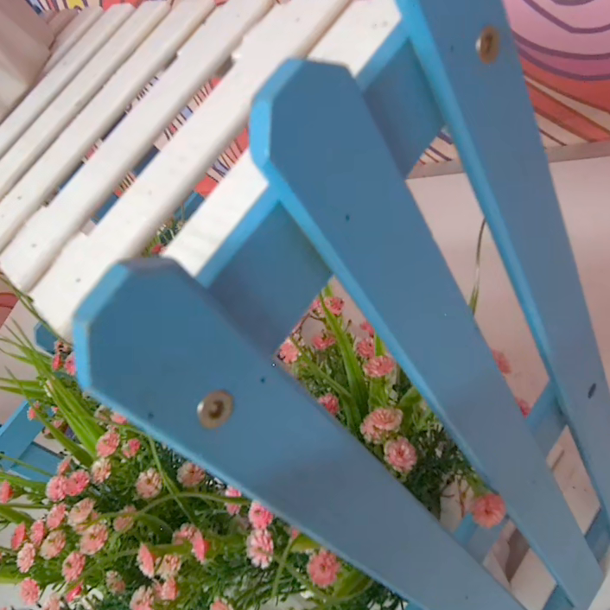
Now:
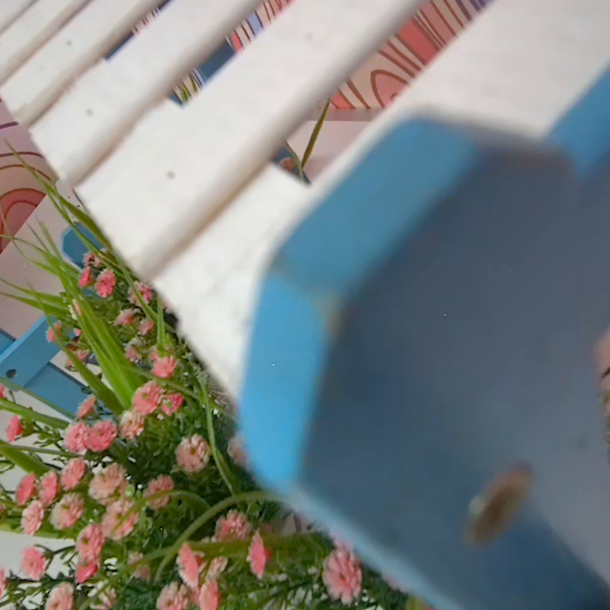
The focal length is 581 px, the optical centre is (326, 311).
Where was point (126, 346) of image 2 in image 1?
[94, 413]
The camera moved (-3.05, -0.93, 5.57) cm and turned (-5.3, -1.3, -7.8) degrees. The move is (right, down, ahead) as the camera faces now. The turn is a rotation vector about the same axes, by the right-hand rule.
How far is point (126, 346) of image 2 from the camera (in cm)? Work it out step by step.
Match in image 1: (94, 413)
Lens distortion: small, but non-square pixels can throw off triangulation
Depth by eye ≈ 24.7 cm
